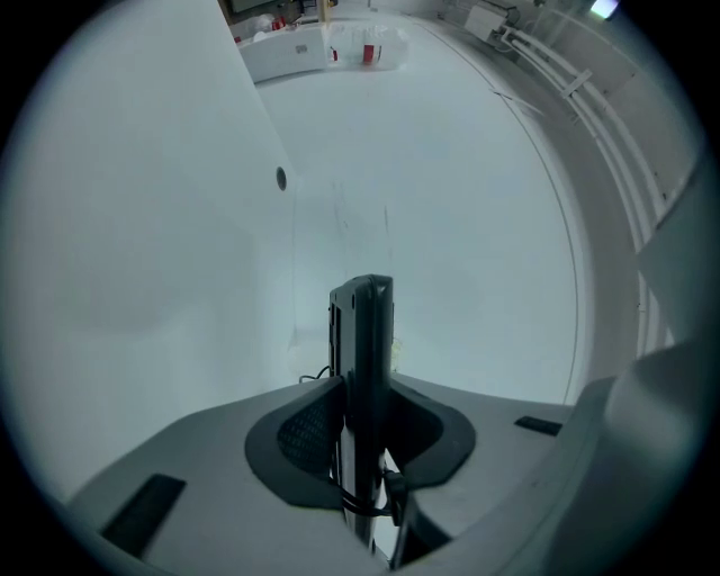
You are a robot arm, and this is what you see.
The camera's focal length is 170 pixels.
Q: Check whether pixel (473, 189) lies at a greater depth than pixel (383, 362). (Y/N)
A: Y
Q: pixel (254, 155) further from lens than pixel (334, 246)
(Y/N)
A: N
Q: Based on this photo, what's the distance between pixel (334, 246) and pixel (383, 362)?
A: The real-world distance between pixel (334, 246) and pixel (383, 362) is approximately 492 mm.
Q: Need depth of pixel (317, 293) from the camera.
A: The depth of pixel (317, 293) is 517 mm.
Q: What is the distance between the camera and pixel (309, 227)?
A: The z-distance from the camera to pixel (309, 227) is 530 mm.
Q: What's the z-distance of pixel (486, 318) from the camera?
A: The z-distance from the camera to pixel (486, 318) is 535 mm.
